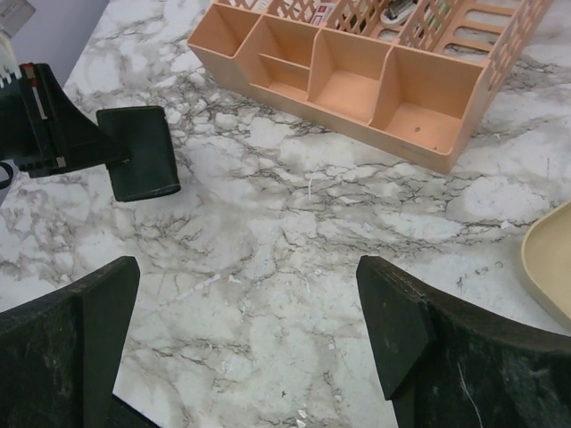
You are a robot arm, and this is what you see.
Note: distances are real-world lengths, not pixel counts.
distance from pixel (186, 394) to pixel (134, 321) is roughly 11.5 centimeters
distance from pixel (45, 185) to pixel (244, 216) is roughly 37.9 centimeters
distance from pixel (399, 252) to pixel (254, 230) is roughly 16.0 centimeters
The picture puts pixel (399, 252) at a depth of 38.0 centimeters.
